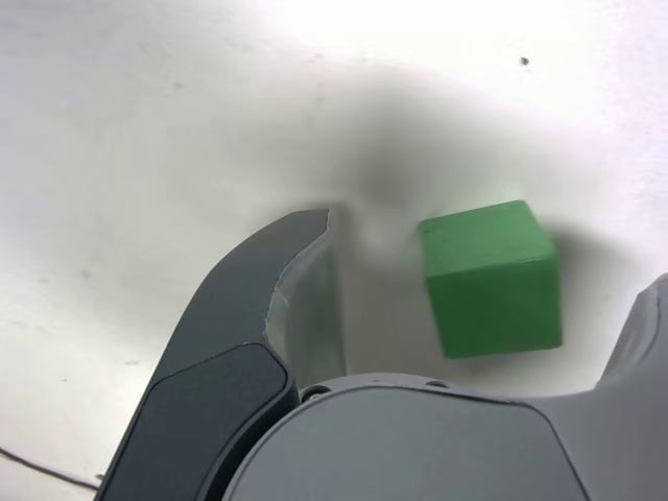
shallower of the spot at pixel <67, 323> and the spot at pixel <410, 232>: The spot at pixel <410, 232>.
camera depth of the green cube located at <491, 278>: 13 cm.
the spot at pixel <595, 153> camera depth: 14 cm.
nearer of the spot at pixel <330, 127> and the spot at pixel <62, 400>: The spot at pixel <330, 127>.
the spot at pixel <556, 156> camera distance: 14 cm.
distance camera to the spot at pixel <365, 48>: 14 cm.
